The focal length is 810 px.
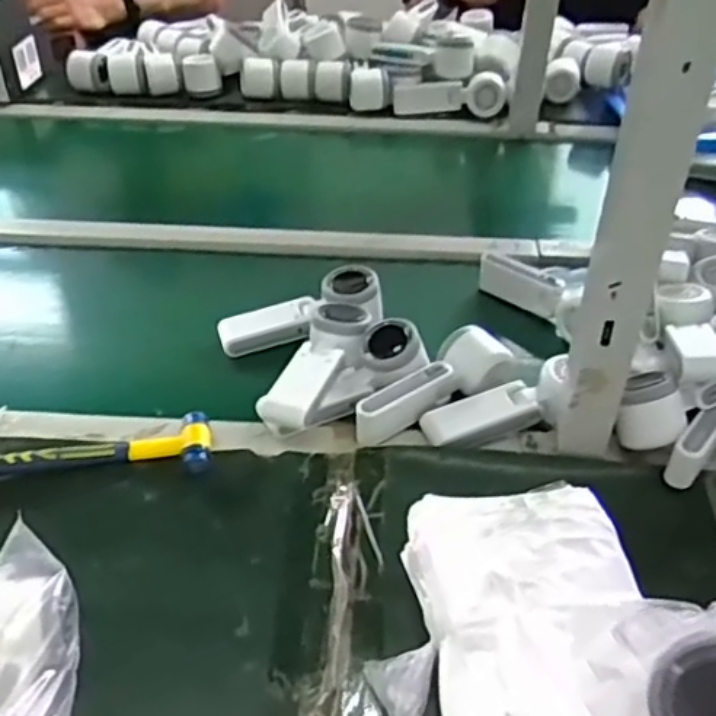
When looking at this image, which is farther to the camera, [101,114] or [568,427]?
[101,114]

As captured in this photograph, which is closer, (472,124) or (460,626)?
(460,626)

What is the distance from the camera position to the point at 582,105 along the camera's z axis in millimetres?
1320

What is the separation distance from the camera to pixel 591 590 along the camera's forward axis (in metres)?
0.537

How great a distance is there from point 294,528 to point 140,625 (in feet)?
0.461

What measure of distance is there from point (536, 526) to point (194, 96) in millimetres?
998

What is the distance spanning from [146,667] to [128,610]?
1.75 inches

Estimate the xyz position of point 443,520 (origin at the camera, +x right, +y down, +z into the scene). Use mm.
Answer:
(60, 116, 564)

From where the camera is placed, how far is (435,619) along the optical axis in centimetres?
51.0

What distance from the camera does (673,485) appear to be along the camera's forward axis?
667 millimetres

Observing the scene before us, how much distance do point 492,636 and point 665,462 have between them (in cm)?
27.3

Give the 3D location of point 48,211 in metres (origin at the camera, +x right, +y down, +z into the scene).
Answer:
(-0.695, -0.321, 1.863)

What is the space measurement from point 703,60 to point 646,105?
4.7 cm

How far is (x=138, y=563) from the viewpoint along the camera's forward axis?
0.604 m

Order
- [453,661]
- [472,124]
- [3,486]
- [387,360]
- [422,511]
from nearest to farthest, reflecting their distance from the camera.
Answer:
1. [453,661]
2. [422,511]
3. [3,486]
4. [387,360]
5. [472,124]

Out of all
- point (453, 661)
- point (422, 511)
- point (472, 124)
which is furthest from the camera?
point (472, 124)

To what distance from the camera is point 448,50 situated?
4.223ft

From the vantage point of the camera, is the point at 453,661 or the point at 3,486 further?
the point at 3,486

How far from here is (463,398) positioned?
0.755m

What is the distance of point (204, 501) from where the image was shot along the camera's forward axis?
665mm

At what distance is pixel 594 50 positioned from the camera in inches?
50.71

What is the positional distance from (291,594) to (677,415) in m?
0.355

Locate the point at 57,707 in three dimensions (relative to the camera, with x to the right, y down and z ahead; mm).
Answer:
(-191, 223, 500)
